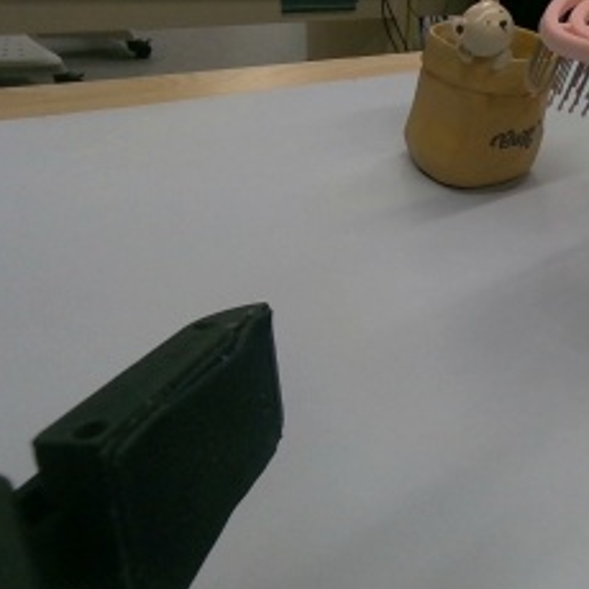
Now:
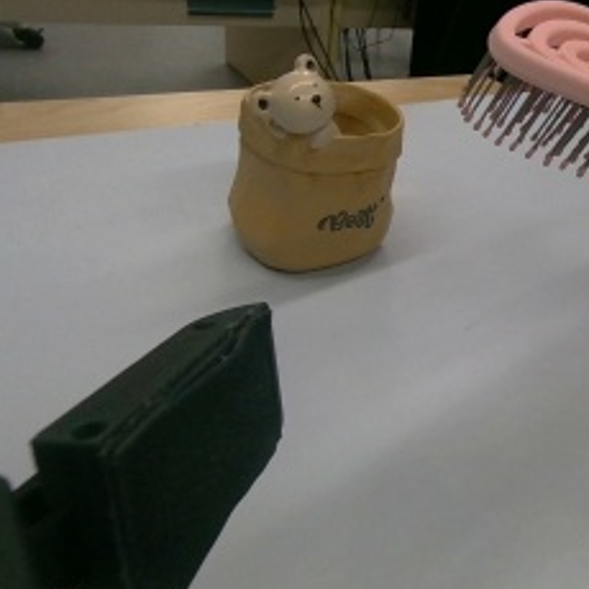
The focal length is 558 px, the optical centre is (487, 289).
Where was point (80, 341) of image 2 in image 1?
[317, 234]
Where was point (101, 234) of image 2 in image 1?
[306, 160]
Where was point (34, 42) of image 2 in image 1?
[143, 52]
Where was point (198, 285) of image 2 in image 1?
[391, 197]
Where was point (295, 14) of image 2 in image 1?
[377, 5]
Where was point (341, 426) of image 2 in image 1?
[533, 299]
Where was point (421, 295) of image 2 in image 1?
[573, 208]
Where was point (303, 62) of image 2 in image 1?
out of view
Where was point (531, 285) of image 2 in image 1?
out of view
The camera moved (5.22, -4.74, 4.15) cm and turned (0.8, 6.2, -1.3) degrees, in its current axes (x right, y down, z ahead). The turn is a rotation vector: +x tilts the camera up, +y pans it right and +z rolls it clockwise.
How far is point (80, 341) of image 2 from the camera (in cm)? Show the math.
Same point in image 1: (317, 234)
Lens distortion: small
Without the rotation = (317, 234) rotated by (-0.8, -6.2, 1.3) degrees = (250, 235)
Shift in x = 250 - 80 = 170 px
Pixels from centre = 250 - 487 = -237 px
Depth = (focal length × move right - pixels from centre × move ahead) / shift = (558 × 5.22 - (-237) × 4.15) / 170 = (2912.76 - (-983.55)) / 170 = 3896.31 / 170 = 22.9 cm
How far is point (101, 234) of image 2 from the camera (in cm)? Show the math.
Same point in image 1: (306, 160)
Lens distortion: small
Without the rotation = (306, 160) rotated by (-0.8, -6.2, 1.3) degrees = (240, 158)
Shift in x = 240 - 101 = 139 px
Pixels from centre = 240 - 487 = -247 px
Depth = (focal length × move right - pixels from centre × move ahead) / shift = (558 × 5.22 - (-247) × 4.15) / 139 = (2912.76 - (-1025.05)) / 139 = 3937.81 / 139 = 28.3 cm
